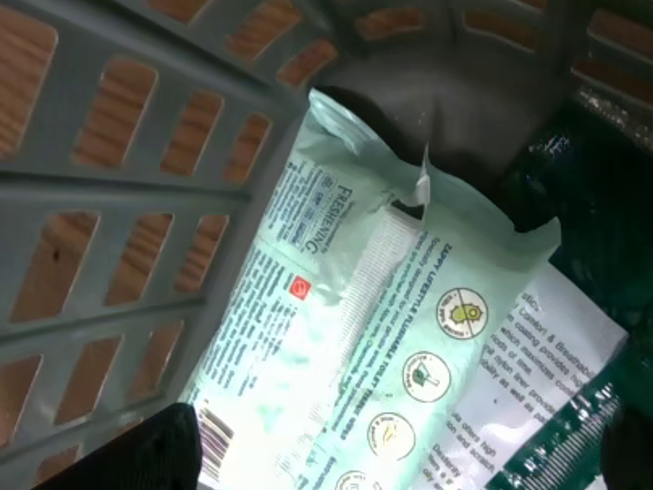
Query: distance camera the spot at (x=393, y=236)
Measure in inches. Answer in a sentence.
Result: The distance from the camera to the spot at (x=393, y=236) is 5.4in.
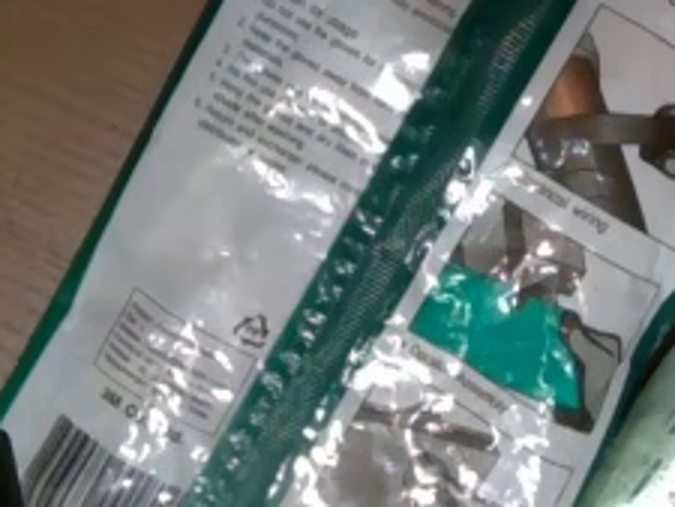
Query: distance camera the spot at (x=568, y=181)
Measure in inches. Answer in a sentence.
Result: The distance from the camera to the spot at (x=568, y=181) is 8.4in.
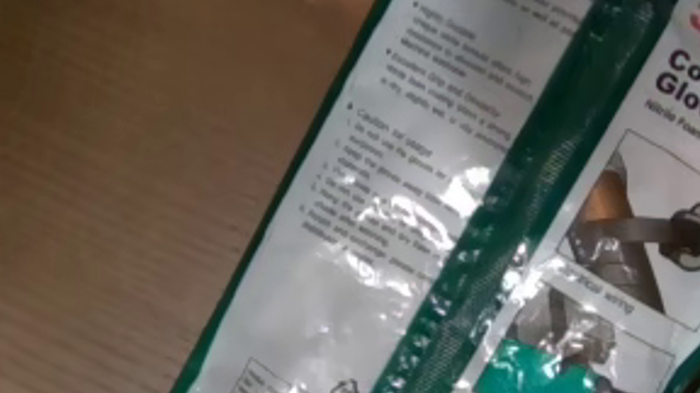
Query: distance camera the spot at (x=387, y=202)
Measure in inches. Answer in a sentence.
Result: The distance from the camera to the spot at (x=387, y=202) is 8.9in.
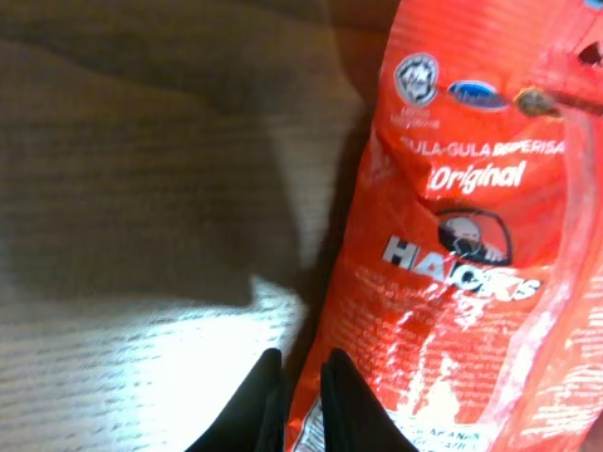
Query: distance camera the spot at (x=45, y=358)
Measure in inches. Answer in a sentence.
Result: The distance from the camera to the spot at (x=45, y=358) is 3.8in.
